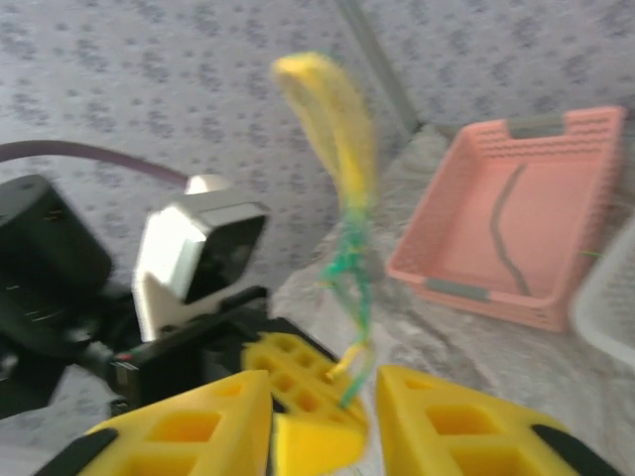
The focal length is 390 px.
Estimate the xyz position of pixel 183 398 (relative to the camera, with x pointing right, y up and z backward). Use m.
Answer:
(-0.027, -0.031, -0.075)

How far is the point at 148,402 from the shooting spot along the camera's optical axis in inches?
6.08

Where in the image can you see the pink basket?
(476,297)

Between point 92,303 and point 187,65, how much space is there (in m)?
0.537

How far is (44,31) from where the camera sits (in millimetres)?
529

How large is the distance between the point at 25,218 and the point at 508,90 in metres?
0.692

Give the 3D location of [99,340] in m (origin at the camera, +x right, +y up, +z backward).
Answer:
(-0.120, -0.056, -0.210)

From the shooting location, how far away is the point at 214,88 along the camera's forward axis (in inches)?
26.14

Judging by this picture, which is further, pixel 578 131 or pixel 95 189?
pixel 95 189

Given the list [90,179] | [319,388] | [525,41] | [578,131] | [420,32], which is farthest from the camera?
[420,32]

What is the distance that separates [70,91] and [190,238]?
0.566 metres

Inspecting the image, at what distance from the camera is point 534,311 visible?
0.408 metres

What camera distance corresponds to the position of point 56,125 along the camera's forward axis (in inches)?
22.21

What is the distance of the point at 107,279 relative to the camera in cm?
21.5

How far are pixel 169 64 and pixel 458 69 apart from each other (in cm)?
49.5

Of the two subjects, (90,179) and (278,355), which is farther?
(90,179)

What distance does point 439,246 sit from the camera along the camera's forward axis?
0.588 meters

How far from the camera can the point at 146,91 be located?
61.2 cm
